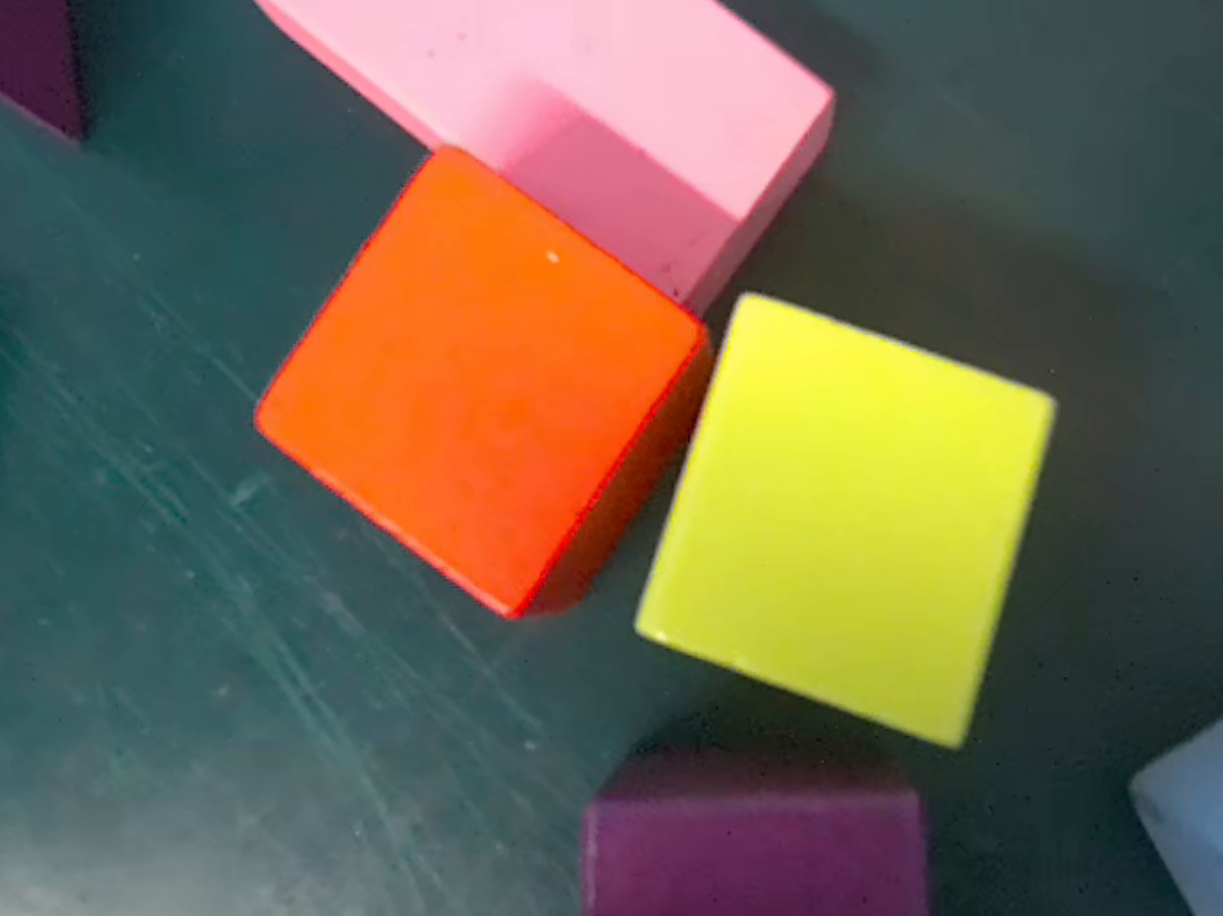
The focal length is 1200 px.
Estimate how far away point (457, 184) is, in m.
0.108
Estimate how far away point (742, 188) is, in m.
0.123
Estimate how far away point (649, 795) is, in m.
0.106
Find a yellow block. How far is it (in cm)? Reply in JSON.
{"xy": [845, 523], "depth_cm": 10.5}
